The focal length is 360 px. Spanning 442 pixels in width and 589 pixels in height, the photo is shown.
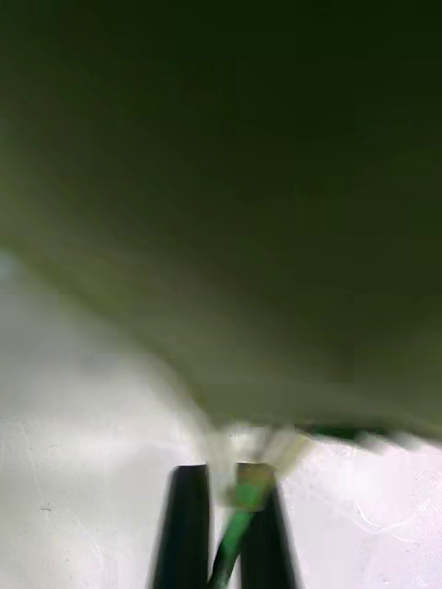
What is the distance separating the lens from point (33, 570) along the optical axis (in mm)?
129

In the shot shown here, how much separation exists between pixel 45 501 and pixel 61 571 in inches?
1.09

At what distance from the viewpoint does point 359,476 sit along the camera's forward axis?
0.11 m

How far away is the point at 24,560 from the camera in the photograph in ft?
0.42

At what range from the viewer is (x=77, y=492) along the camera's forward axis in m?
0.12

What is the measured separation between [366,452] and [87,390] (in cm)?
9.0

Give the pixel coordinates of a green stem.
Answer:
[235, 525]

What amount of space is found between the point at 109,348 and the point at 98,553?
7.5cm

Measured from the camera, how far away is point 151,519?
4.80 inches

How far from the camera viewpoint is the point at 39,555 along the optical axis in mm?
128

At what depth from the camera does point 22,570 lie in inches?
5.10

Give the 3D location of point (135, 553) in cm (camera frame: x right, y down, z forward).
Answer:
(-2.8, 9.0, 12.4)

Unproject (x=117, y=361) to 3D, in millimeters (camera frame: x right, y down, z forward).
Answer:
(-31, 21, 114)

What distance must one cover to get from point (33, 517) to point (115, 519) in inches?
1.17

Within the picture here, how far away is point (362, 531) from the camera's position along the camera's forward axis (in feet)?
0.38
